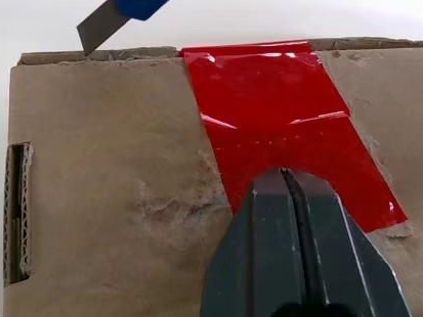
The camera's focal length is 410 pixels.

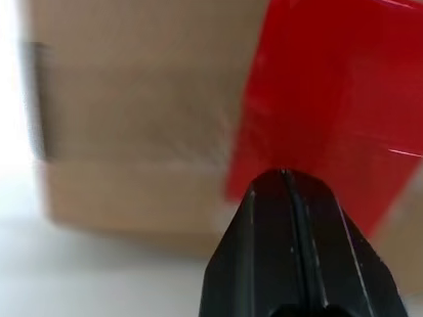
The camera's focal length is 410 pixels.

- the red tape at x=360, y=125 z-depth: 8.4 cm
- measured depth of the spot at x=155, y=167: 10.2 cm
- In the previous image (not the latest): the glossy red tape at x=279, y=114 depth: 12.3 cm
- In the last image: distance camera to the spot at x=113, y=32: 8.4 cm
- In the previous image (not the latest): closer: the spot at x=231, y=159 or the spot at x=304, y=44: The spot at x=231, y=159
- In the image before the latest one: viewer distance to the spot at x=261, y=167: 11.1 cm
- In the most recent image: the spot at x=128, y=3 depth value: 8.1 cm
